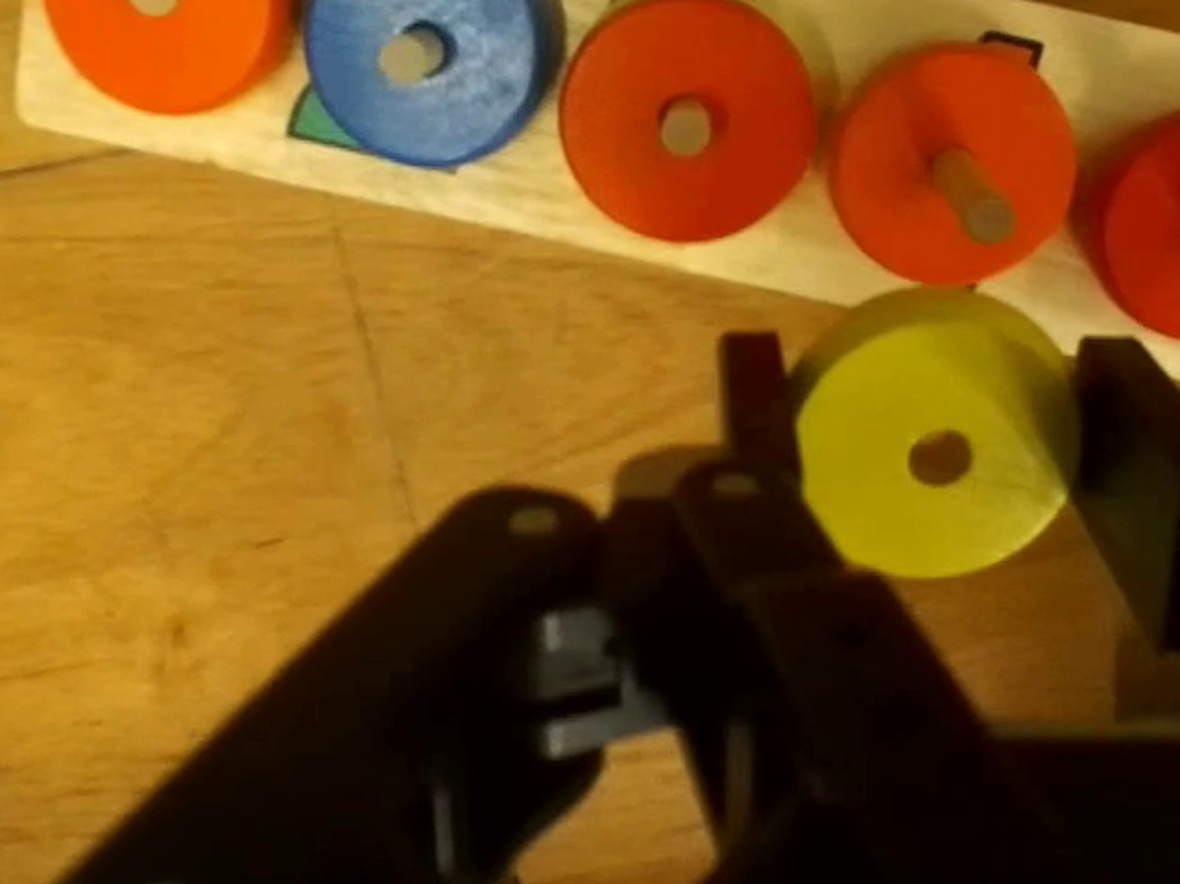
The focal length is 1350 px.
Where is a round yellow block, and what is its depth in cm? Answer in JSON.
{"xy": [879, 495], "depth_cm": 15.8}
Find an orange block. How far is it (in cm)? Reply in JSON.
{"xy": [168, 45], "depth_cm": 21.0}
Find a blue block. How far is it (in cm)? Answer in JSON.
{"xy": [390, 109], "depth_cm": 21.3}
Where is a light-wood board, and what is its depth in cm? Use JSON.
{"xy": [776, 257], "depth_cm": 21.8}
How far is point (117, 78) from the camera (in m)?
0.212
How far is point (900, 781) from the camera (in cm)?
8.1
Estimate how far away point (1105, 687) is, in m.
0.246
